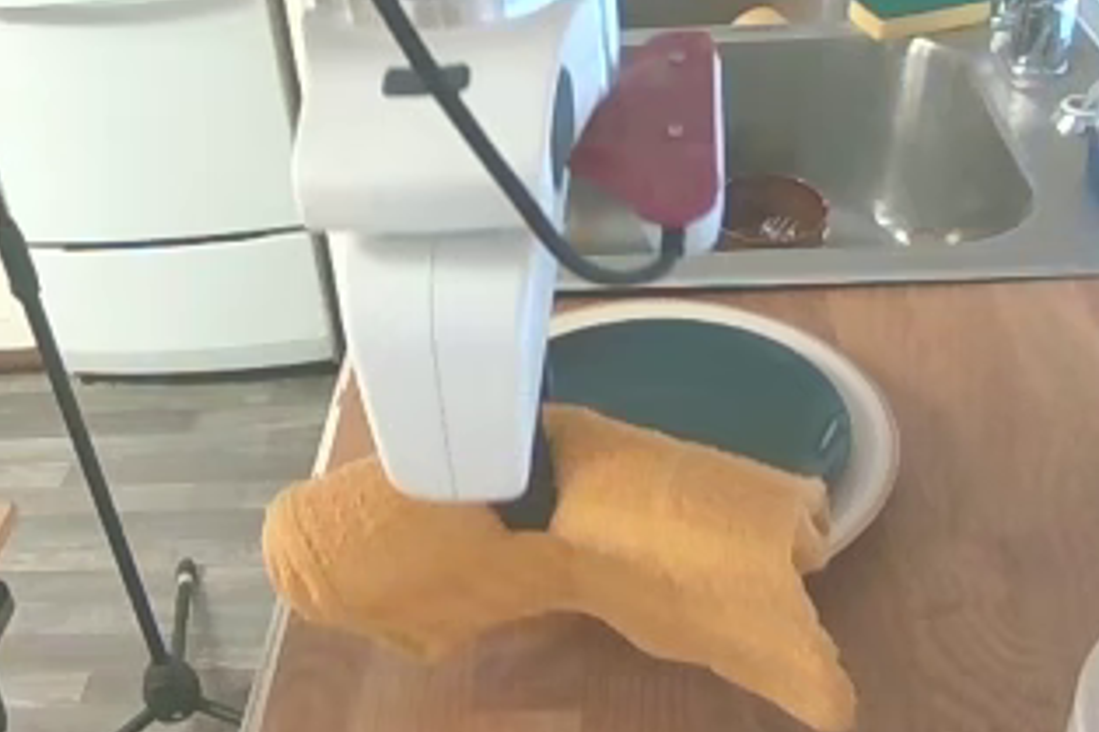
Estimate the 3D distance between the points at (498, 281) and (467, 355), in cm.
2.1
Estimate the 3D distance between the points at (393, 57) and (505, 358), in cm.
8.2
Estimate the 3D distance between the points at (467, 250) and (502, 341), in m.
0.02
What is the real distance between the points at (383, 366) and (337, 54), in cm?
8.2
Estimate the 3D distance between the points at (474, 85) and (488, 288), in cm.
5.0
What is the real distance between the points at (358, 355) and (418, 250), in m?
0.03
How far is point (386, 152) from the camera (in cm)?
33.0
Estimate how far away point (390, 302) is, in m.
0.34
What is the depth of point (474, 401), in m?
0.35
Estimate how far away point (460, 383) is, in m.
0.34
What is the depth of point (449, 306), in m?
0.34
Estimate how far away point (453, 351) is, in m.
0.34
